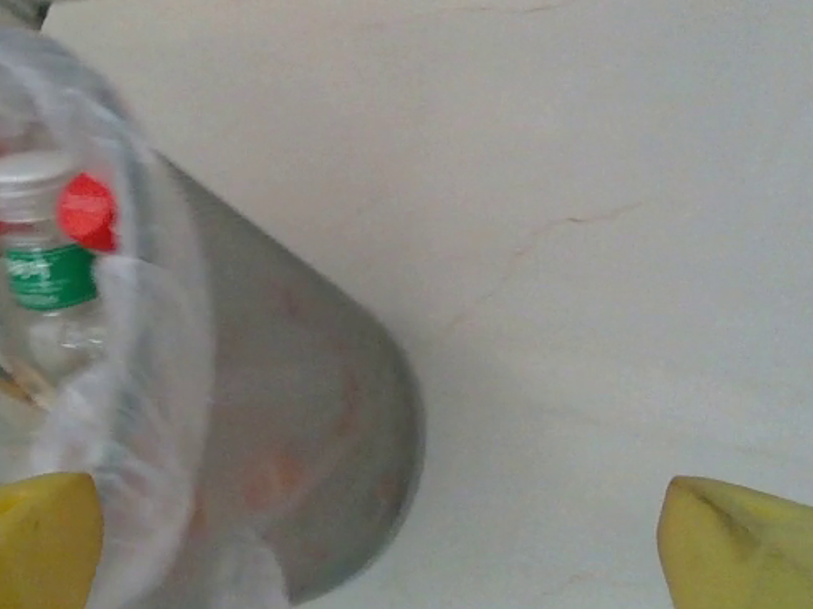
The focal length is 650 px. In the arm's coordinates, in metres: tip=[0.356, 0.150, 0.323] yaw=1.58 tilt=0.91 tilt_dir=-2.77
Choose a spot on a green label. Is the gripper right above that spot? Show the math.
Green label: pixel (48, 278)
Where the gripper would land: (608, 516)
Gap right in the image ≈ -0.184 m
Gap up in the image ≈ 0.091 m
Image right, in the arm's axes = (cos(yaw), sin(yaw)) = (cos(1.58), sin(1.58)) = (-0.009, 1.000)
Image up, in the arm's axes = (-sin(yaw), cos(yaw)) = (-1.000, -0.009)
Move = gap right * image right + gap up * image up = -0.184 * (-0.009, 1.000) + 0.091 * (-1.000, -0.009) = (-0.089, -0.185) m
New position = tip + move = (0.356, 0.150) + (-0.089, -0.185) = (0.267, -0.035) m
Distance to move = sqrt((-0.089)^2 + (-0.185)^2) = 0.205 m
Lined up (within 0.02 m)? 0.205 >= 0.02, so no
